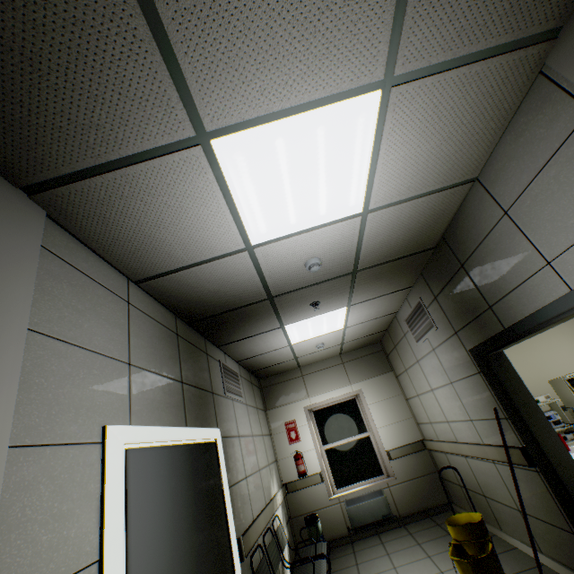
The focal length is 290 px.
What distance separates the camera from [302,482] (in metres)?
5.74

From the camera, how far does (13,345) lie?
1.18 metres

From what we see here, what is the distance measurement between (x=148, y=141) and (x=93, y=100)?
0.25 metres

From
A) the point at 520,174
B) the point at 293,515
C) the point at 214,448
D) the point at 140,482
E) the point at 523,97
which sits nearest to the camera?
the point at 140,482

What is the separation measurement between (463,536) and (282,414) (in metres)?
3.85

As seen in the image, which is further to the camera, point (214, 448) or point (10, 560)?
point (214, 448)

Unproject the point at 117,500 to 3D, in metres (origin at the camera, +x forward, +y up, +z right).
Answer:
(1.48, -1.10, -0.87)

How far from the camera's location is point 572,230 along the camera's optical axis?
1.80 meters

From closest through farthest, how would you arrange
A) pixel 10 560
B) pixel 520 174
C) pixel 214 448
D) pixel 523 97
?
pixel 10 560 → pixel 523 97 → pixel 520 174 → pixel 214 448

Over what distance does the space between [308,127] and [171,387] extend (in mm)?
2248

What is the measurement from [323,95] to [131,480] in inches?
92.4

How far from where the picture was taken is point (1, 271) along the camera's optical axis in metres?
1.23

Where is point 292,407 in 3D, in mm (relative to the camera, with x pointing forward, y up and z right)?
(6434, -2704, 131)

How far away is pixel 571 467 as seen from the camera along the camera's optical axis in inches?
100

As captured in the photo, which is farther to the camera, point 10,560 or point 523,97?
point 523,97

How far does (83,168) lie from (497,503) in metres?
5.57

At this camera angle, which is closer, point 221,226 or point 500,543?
point 221,226

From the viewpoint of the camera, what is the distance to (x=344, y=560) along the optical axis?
466 cm

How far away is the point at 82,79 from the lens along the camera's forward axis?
115cm

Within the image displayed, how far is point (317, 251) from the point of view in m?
2.69

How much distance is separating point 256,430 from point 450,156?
4.85 meters

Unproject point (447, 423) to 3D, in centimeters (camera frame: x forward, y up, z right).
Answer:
(448, -213, 251)

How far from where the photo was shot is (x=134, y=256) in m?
2.09
